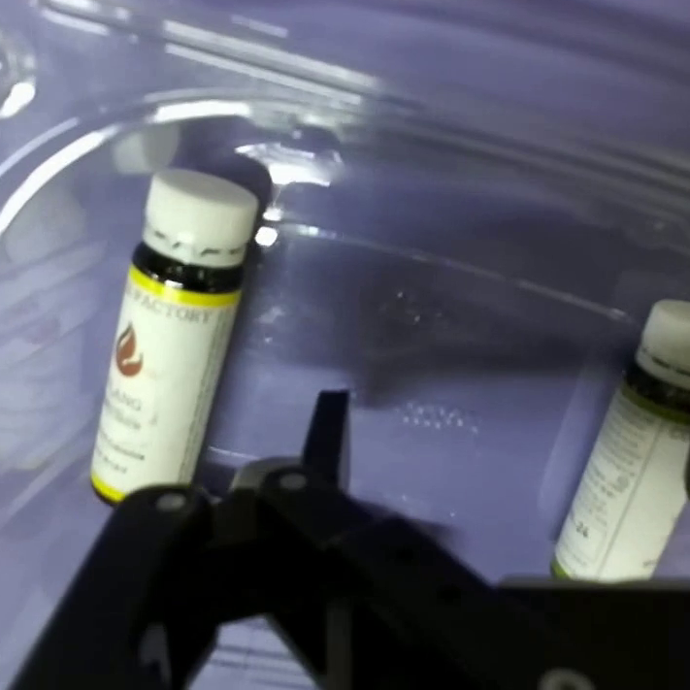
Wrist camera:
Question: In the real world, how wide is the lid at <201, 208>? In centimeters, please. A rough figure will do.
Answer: About 2 centimeters

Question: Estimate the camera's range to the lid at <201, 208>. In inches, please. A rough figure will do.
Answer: About 6 inches

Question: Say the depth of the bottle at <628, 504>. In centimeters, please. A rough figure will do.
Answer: About 16 centimeters

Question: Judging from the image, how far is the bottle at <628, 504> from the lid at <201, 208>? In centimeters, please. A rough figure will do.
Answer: About 11 centimeters

